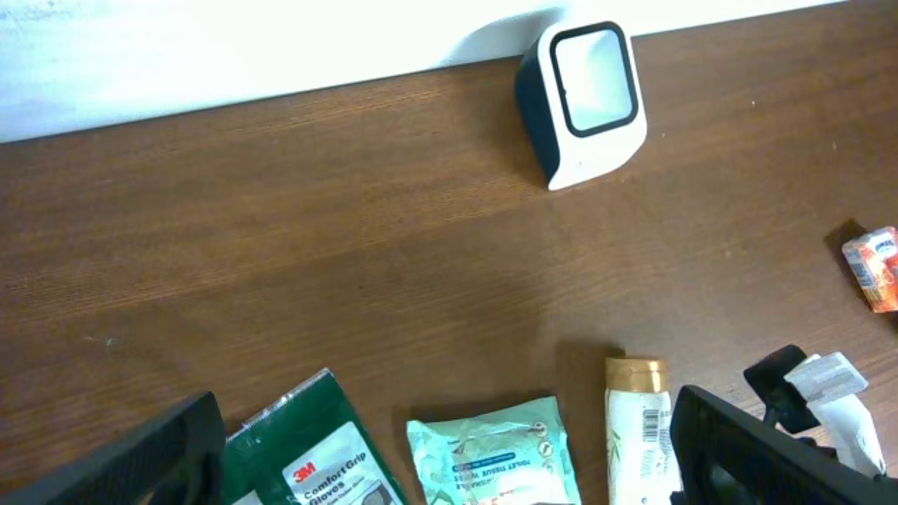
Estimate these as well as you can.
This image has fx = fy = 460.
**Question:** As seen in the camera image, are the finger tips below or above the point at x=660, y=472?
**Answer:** Above

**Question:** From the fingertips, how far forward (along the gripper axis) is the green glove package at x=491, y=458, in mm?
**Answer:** 167 millimetres

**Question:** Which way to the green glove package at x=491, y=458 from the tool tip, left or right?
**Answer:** Right

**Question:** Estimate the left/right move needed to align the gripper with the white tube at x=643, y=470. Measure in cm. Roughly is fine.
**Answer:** Right 15 centimetres

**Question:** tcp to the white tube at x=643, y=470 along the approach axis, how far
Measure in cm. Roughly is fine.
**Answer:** 17 centimetres

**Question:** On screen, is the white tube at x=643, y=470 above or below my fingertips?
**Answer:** Below

